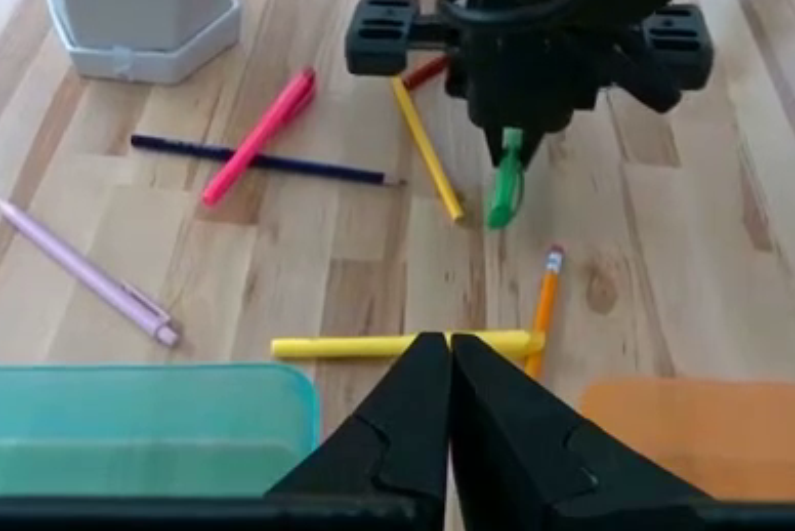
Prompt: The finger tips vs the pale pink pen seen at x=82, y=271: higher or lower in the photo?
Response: lower

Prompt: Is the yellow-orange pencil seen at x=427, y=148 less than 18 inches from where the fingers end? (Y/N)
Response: Y

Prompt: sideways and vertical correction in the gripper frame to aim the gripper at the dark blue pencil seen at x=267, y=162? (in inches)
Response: left by 3.6 / down by 1.3

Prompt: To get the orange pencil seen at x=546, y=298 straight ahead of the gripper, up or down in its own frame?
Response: down

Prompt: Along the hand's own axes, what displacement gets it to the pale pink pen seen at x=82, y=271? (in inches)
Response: left by 7.1 / down by 3.0 / forward by 9.2

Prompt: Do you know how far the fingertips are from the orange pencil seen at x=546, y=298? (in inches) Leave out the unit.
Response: 10.4

